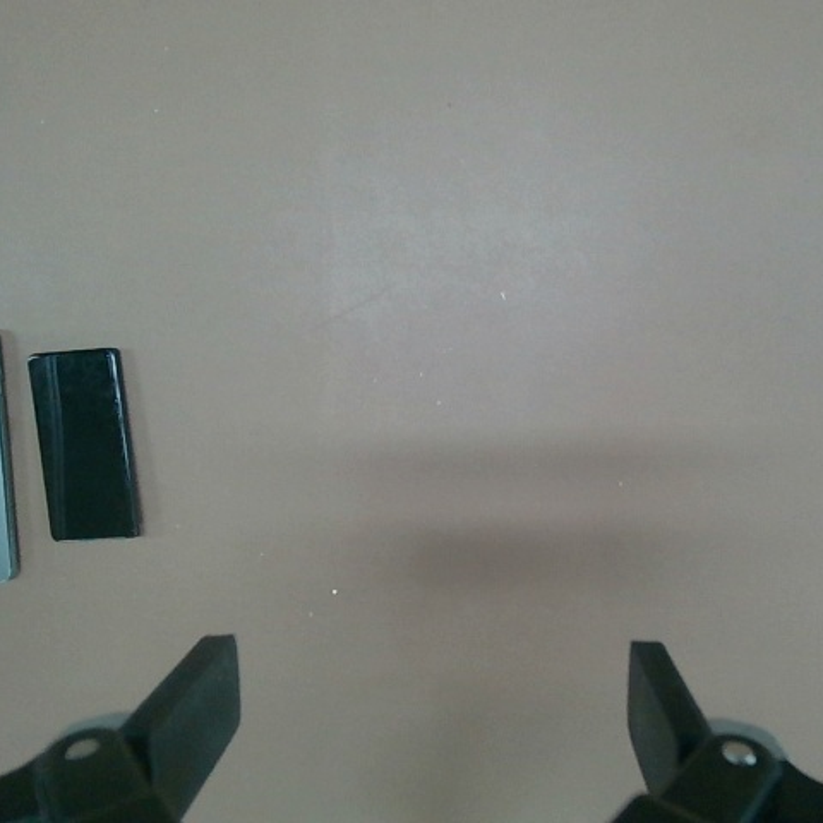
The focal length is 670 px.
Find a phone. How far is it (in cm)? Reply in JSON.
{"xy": [78, 386], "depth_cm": 53.8}
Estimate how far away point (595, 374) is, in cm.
53.9
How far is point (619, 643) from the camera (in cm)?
56.6
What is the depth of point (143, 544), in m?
0.558
